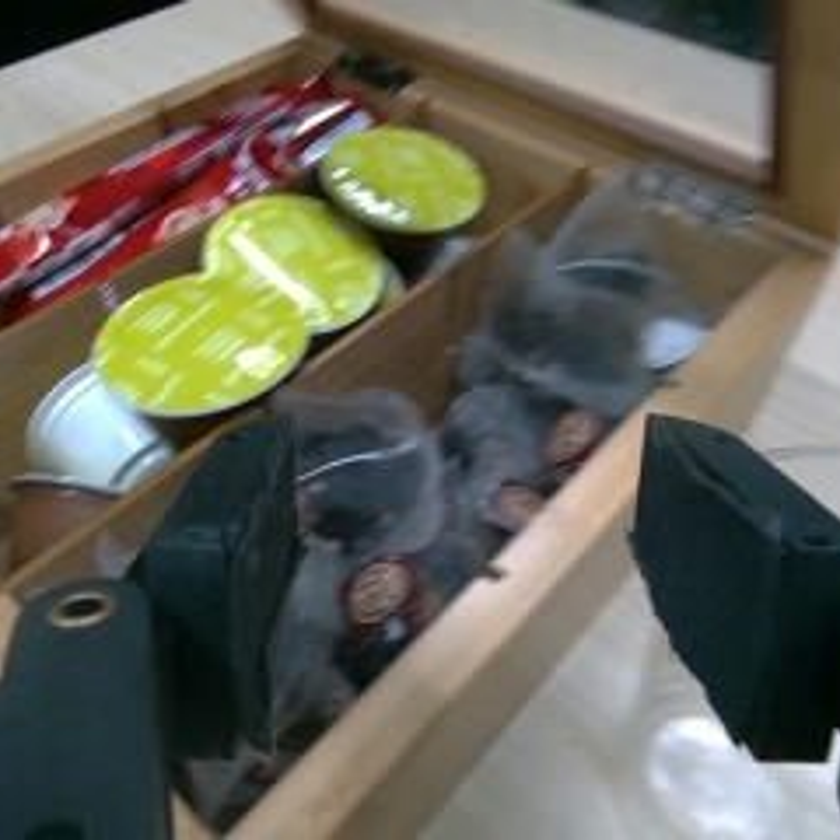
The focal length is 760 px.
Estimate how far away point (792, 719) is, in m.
0.072
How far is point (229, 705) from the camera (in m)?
0.072
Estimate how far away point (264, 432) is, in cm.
9.4
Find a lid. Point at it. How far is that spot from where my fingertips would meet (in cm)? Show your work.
Where the fingertips would meet: at (461, 463), depth: about 11.2 cm
Lid: at (197, 344), depth: about 18.4 cm
Forward = object depth - fingertip depth = 18.4 - 11.2 = 7.2 cm
Right of the fingertips: about -5.8 cm
Down from the fingertips: about -2.4 cm
Distance = sqrt(forward^2 + right^2 + down^2) = sqrt(7.2^2 + (-5.8)^2 + (-2.4)^2) = 9.6 cm
